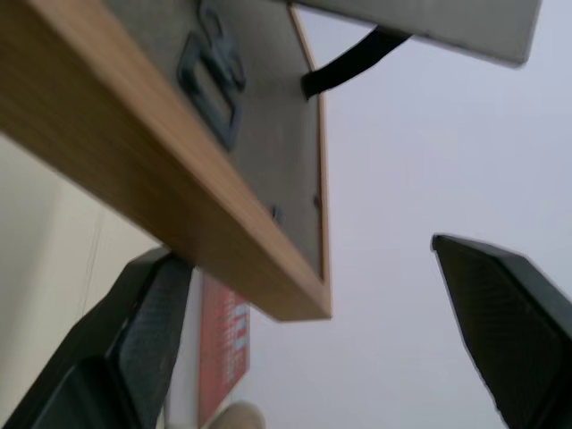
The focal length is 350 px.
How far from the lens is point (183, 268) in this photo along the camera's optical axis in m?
0.084

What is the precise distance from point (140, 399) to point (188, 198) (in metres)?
0.038

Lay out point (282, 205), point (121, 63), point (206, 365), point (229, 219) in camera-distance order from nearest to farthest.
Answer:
1. point (121, 63)
2. point (229, 219)
3. point (282, 205)
4. point (206, 365)

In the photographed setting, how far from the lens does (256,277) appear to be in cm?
10.0

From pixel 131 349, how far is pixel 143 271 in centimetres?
1.6

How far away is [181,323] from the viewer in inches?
3.33

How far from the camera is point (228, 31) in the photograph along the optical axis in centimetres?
10.1

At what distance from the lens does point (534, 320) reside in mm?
63

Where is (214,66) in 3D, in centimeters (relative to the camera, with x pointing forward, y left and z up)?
(8.9, 1.7, 3.8)

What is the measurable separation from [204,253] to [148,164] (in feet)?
0.103

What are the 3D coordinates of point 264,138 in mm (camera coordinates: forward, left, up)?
(114, 6, 25)

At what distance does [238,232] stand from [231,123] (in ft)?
0.098

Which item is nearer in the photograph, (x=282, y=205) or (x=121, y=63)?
(x=121, y=63)

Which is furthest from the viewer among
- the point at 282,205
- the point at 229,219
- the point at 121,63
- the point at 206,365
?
the point at 206,365

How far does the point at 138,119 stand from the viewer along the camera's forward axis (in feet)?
0.183

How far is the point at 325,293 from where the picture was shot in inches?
5.60

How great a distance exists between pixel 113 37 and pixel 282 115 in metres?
0.092

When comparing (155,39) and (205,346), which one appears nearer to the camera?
(155,39)

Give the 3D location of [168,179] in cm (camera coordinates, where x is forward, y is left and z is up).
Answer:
(6.5, 2.1, 0.6)

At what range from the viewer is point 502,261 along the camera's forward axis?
74mm

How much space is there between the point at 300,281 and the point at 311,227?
0.041 metres

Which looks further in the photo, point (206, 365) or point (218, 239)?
point (206, 365)

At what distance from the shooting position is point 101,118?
0.056m
